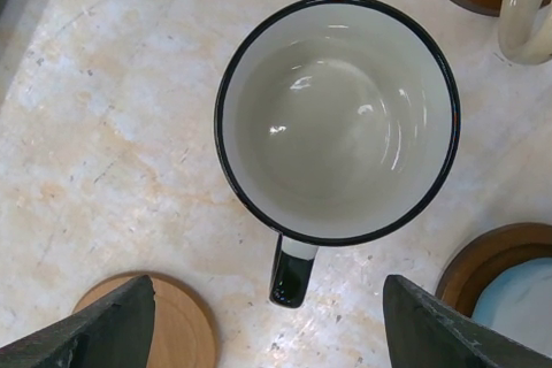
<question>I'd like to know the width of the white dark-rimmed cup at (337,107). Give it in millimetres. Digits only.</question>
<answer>89</answer>
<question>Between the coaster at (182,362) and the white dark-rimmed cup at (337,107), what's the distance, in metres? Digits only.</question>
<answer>0.172</answer>
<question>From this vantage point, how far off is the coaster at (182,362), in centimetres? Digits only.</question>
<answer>29.2</answer>
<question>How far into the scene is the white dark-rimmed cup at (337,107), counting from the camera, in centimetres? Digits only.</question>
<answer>27.3</answer>
